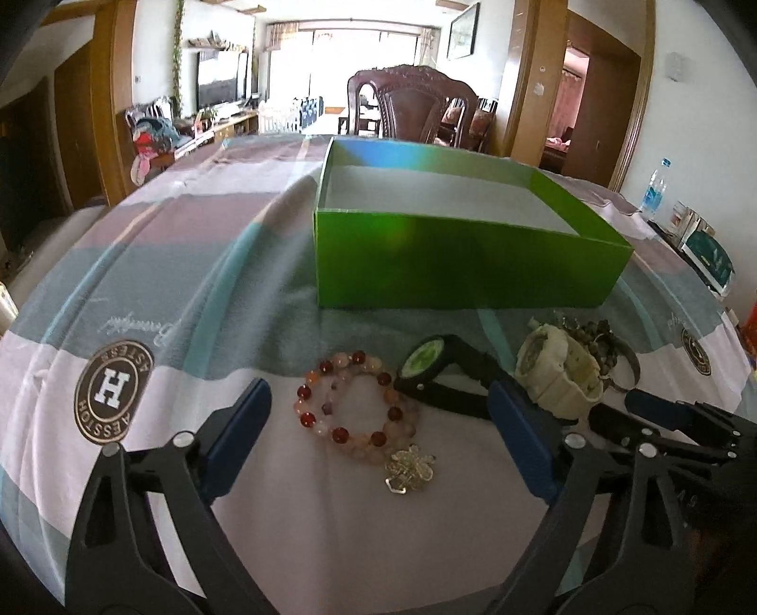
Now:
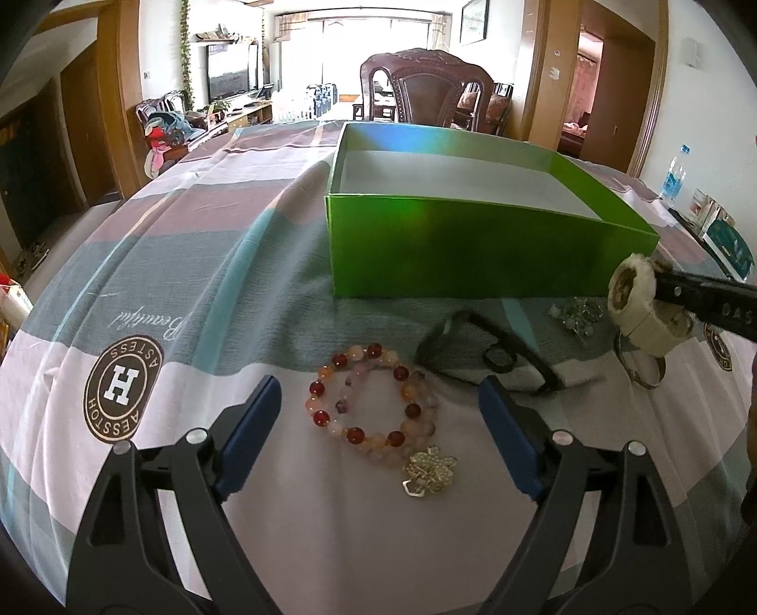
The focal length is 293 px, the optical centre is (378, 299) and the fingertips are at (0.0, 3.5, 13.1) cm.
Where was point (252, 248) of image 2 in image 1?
[240, 259]
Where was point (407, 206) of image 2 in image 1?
[391, 222]
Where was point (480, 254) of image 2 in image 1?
[458, 268]
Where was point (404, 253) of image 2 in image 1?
[387, 266]
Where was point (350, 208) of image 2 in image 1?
[336, 223]
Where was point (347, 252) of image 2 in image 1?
[332, 265]
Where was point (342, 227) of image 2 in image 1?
[327, 241]
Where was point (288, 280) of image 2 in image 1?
[274, 290]
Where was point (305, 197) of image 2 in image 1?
[290, 210]
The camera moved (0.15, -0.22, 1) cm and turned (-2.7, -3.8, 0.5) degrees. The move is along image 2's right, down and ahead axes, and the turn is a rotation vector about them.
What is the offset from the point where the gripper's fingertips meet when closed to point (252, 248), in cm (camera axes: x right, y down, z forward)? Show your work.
Same point in image 1: (240, 259)
Lens distortion: too large to triangulate
Depth by eye ≈ 20.8 cm
Right of the camera ≈ -9.7 cm
Down from the camera ≈ -4.0 cm
Offset = (right, down, depth) − fingertips = (-9.7, -4.0, 20.8) − (0.0, 3.5, 13.1) = (-9.7, -7.5, 7.7) cm
Between the fingers? no
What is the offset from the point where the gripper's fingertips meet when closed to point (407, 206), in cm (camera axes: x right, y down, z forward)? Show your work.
Same point in image 1: (391, 222)
Lens distortion: small
Corrected for the turn = (391, 222) rotated by (2.7, 3.8, -0.5) degrees = (410, 206)
Parallax in x = 410 − 407 = 3 px, too small to triangulate
Depth by eye ≈ 14.4 cm
Right of the camera ≈ 1.4 cm
Down from the camera ≈ -4.8 cm
Offset = (right, down, depth) − fingertips = (1.4, -4.8, 14.4) − (0.0, 3.5, 13.1) = (1.4, -8.3, 1.3) cm
Between the fingers? no
